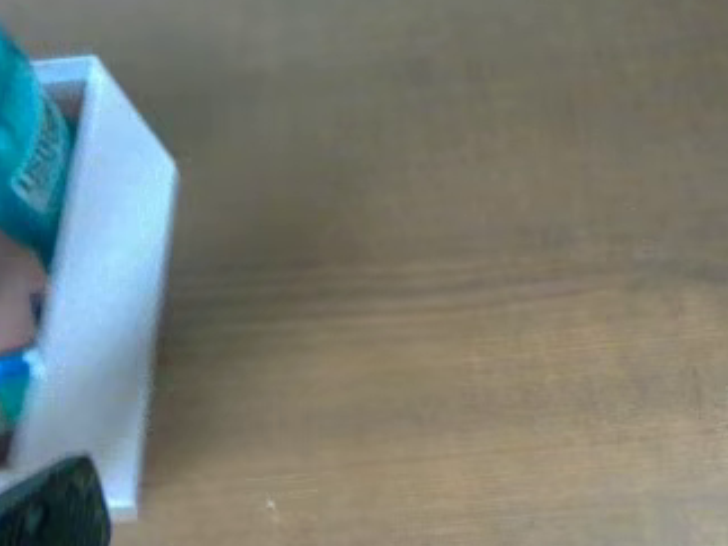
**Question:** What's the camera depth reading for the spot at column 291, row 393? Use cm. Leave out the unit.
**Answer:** 36.7

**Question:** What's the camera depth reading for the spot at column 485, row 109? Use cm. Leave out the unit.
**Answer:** 41.4

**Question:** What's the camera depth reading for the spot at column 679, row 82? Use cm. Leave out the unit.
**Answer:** 39.8

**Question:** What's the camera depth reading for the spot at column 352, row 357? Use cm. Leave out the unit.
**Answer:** 36.8

